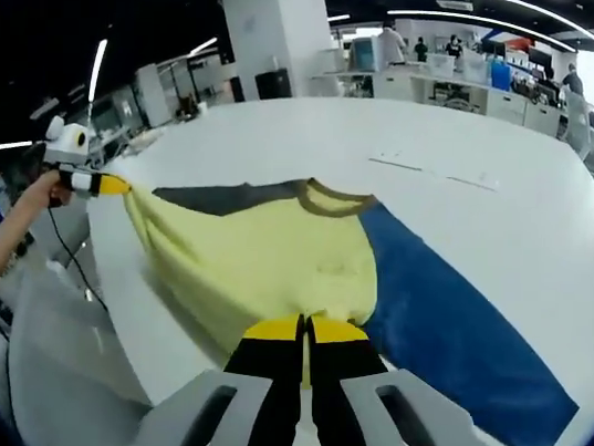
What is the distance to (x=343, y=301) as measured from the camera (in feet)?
0.77

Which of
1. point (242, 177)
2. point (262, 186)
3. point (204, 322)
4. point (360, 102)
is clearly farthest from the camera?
point (360, 102)

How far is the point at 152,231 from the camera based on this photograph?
25.5 centimetres

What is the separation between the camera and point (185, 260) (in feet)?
0.78

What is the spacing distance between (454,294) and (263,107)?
121.1cm

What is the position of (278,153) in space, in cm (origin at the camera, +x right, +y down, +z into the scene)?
(-5.1, -18.4, 60.0)

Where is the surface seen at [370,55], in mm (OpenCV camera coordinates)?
(694, -1618, 1769)

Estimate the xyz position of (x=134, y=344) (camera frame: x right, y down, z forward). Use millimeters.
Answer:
(-225, 170, 233)

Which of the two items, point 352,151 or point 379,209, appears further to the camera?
point 352,151

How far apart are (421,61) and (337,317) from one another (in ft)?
20.44

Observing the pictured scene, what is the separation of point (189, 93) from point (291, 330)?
6987mm

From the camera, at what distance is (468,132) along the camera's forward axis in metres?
0.54

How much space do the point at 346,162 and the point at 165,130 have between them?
151.0 centimetres

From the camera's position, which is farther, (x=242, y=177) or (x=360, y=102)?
(x=360, y=102)

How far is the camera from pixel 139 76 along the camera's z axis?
4208 millimetres

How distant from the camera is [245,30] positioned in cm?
233.1

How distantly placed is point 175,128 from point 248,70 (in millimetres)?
2105

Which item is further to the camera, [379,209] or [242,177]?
[242,177]

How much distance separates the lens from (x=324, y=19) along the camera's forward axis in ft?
7.71

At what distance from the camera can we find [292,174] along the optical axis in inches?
19.38

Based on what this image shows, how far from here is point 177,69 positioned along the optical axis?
475.1 centimetres

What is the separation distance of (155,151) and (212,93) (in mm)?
5572

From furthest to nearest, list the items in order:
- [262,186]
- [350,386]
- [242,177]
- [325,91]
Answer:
[325,91], [242,177], [262,186], [350,386]
